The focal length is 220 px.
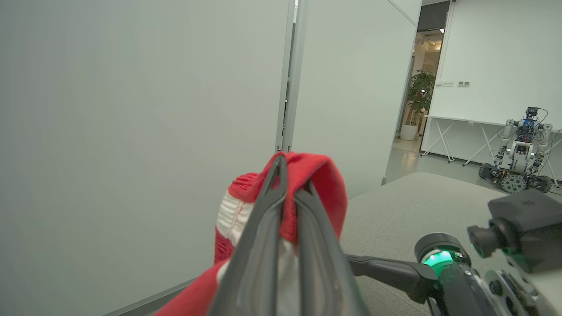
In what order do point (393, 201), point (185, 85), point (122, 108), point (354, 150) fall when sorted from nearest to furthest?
point (122, 108), point (185, 85), point (393, 201), point (354, 150)

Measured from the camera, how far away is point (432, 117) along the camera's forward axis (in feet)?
12.17

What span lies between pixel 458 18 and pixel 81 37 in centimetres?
465.9

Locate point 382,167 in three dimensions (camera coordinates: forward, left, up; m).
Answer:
(1.417, -0.662, -0.117)

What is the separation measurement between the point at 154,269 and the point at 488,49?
453.3 centimetres

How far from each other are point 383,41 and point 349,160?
629mm

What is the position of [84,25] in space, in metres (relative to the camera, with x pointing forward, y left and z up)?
(0.381, 0.374, 0.234)

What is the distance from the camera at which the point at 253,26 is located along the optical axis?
2.034ft

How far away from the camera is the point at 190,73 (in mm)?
536

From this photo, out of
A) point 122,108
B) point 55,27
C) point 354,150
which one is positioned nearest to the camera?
point 55,27

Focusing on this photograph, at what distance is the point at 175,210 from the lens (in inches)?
23.58

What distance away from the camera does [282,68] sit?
0.73 metres

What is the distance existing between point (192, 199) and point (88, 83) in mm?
373

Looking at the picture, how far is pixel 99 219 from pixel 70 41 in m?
0.38

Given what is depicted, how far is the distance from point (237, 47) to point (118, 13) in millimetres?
278

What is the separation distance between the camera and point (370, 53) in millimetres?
1036

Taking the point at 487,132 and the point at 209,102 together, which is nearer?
the point at 209,102

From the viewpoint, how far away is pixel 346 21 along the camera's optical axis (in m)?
0.87

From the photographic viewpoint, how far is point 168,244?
60.5 centimetres

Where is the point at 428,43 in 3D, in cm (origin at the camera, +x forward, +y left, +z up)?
(394.4, -274.8, 200.3)

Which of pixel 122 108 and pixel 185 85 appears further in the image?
pixel 185 85

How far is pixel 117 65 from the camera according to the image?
0.43 meters

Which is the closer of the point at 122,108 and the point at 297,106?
the point at 122,108
